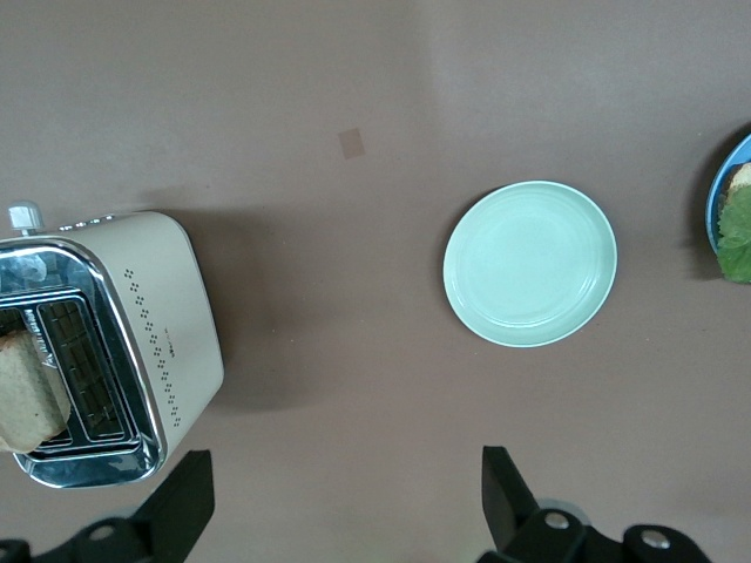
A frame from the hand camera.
Question: What does the arm have to do, in the gripper's frame, to bring its fingertips to the toaster at [108, 293]? [meters] A rough figure will do. Answer in JSON. Use signs: + is right and up and forward.
Answer: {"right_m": -0.22, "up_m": 0.04, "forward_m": 0.22}

Question: Which way is the pale mint-green plate at [530, 260] from the fingertips, left or right, and how far? [meters] A rough figure will do. Answer in JSON. Use signs: + is right.
Answer: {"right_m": 0.19}

Question: How far should I advance the hand so its fingertips are level with the pale mint-green plate at [530, 260]? [meters] A rough figure will do. Answer in JSON.
Answer: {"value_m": 0.38}

Question: In the wrist camera's image, what's the vertical gap between the pale mint-green plate at [530, 260] and the gripper's pointing direction? [meters] A rough figure will do. Answer in JSON. Count up as positive.
Answer: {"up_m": 0.06}

